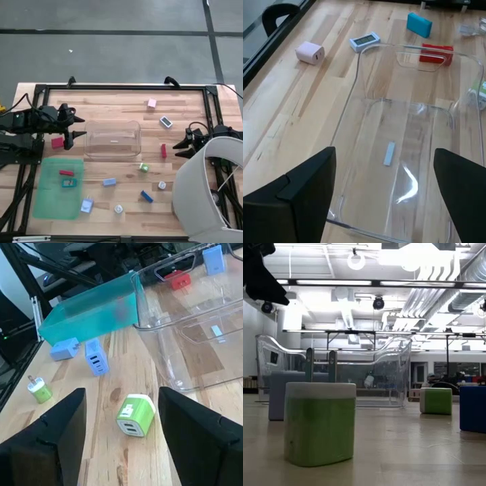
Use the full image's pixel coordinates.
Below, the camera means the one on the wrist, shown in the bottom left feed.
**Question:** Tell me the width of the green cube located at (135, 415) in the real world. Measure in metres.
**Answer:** 0.040

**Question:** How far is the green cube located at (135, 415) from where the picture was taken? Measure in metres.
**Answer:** 0.261

